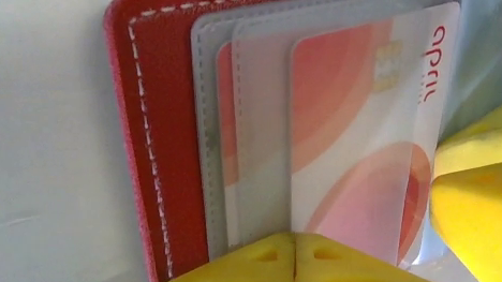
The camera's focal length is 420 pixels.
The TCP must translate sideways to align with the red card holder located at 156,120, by 2.3cm left.
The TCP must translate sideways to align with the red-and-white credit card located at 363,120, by 1.5cm right.
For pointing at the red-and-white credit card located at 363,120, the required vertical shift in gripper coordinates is up.
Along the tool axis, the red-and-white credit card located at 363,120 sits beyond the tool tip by 1.5cm.
